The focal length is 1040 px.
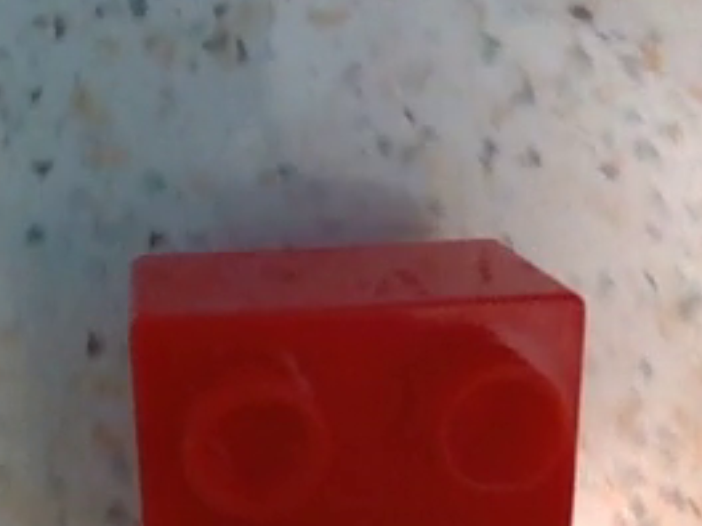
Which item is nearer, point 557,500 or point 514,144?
point 557,500

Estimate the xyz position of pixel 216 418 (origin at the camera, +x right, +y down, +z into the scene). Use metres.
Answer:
(-0.009, 0.011, 0.070)

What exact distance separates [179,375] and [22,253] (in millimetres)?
29

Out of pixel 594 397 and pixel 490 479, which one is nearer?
pixel 490 479

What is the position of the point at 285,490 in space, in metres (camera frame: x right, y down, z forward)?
(-0.005, 0.016, 0.072)

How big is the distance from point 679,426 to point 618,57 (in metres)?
0.040

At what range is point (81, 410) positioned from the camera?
0.314ft

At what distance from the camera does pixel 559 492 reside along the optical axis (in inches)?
3.00

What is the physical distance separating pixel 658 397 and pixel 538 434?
0.039 metres

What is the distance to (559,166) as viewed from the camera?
0.101 m

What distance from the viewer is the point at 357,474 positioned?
73 mm

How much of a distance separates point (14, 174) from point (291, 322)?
0.111ft

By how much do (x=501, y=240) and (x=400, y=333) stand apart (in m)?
0.032

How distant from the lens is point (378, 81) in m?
0.095

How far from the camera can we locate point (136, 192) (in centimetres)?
9.2

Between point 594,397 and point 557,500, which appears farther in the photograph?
point 594,397

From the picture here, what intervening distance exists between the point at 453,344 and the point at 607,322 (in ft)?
0.125

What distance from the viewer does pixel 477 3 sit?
9.5 cm

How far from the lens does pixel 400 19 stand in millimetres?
94

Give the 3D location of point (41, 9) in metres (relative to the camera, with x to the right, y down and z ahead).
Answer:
(-0.026, -0.021, 0.087)

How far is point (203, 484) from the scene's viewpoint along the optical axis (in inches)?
2.80
